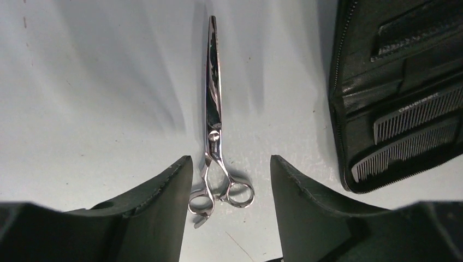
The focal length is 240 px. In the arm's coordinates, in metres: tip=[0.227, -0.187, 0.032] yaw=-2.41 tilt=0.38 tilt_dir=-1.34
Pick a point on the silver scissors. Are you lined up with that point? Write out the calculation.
Silver scissors: pixel (213, 141)
Where the gripper would land: (224, 141)
Error right in the image ≈ -0.009 m
Error up in the image ≈ 0.002 m
Image right, in the arm's axes = (cos(yaw), sin(yaw)) = (cos(-2.41), sin(-2.41)) = (-0.744, -0.668)
Image up, in the arm's axes = (-sin(yaw), cos(yaw)) = (0.668, -0.744)
Move = error right × image right + error up × image up = -0.009 × (-0.744, -0.668) + 0.002 × (0.668, -0.744) = (0.008, 0.005) m
Goal = tip + move = (0.227, -0.187) + (0.008, 0.005) = (0.235, -0.182) m
Distance to move = √(0.008² + 0.005²) = 0.009 m
Lined up (within 0.02 m)? 0.009 < 0.02, so yes
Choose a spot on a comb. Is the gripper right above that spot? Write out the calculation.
Comb: pixel (436, 136)
Where the gripper would land: (224, 141)
Error right in the image ≈ 0.175 m
Error up in the image ≈ -0.010 m (measured parallel to the ground, though from here the point appears above the landing spot)
Image right, in the arm's axes = (cos(yaw), sin(yaw)) = (cos(-2.41), sin(-2.41)) = (-0.744, -0.668)
Image up, in the arm's axes = (-sin(yaw), cos(yaw)) = (0.668, -0.744)
Move = error right × image right + error up × image up = 0.175 × (-0.744, -0.668) + (-0.010) × (0.668, -0.744) = (-0.137, -0.109) m
Goal = tip + move = (0.227, -0.187) + (-0.137, -0.109) = (0.090, -0.296) m
Distance to move = √((-0.137)² + (-0.109)²) = 0.175 m
Lined up (within 0.02 m)? 0.175 ≥ 0.02, so no
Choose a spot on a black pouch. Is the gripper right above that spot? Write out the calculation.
Black pouch: pixel (396, 89)
Where the gripper would land: (224, 141)
Error right in the image ≈ 0.121 m
Error up in the image ≈ 0.033 m
Image right, in the arm's axes = (cos(yaw), sin(yaw)) = (cos(-2.41), sin(-2.41)) = (-0.744, -0.668)
Image up, in the arm's axes = (-sin(yaw), cos(yaw)) = (0.668, -0.744)
Move = error right × image right + error up × image up = 0.121 × (-0.744, -0.668) + 0.033 × (0.668, -0.744) = (-0.068, -0.105) m
Goal = tip + move = (0.227, -0.187) + (-0.068, -0.105) = (0.159, -0.292) m
Distance to move = √((-0.068)² + (-0.105)²) = 0.125 m
Lined up (within 0.02 m)? 0.125 ≥ 0.02, so no
